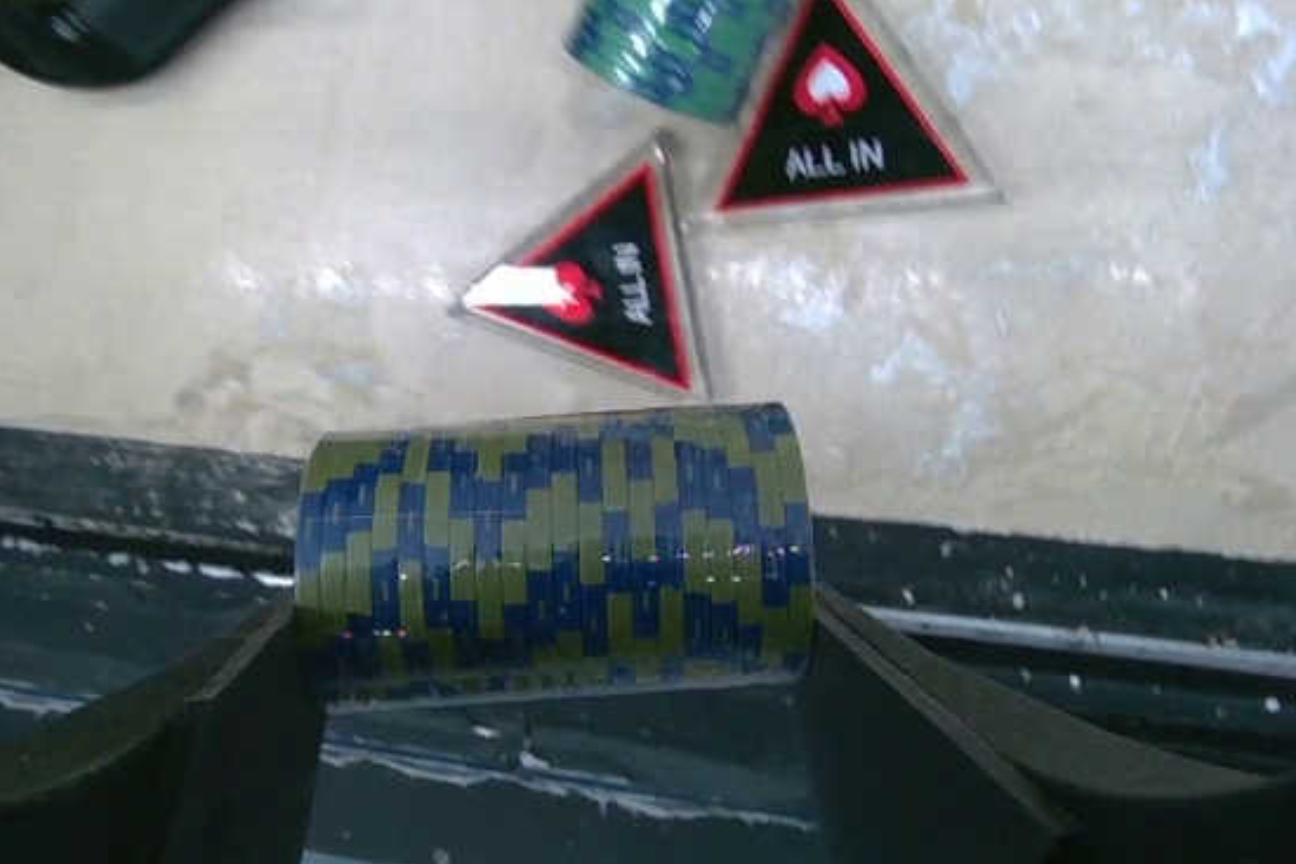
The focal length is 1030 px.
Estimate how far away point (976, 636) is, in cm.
27.5
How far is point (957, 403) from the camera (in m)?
0.249
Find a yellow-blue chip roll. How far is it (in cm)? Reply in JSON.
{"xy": [543, 554], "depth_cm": 12.9}
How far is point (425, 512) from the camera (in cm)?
13.1
